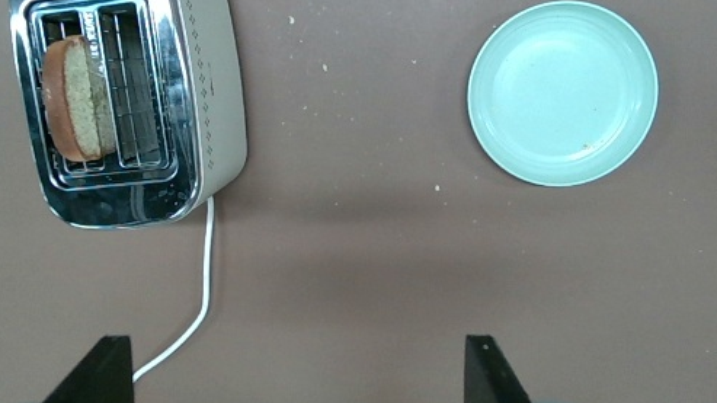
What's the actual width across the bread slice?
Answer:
5.1 centimeters
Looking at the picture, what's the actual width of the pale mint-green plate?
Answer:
19.9 centimeters
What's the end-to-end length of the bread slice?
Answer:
9.9 centimeters
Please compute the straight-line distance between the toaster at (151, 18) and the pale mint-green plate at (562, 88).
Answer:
42.7 centimeters
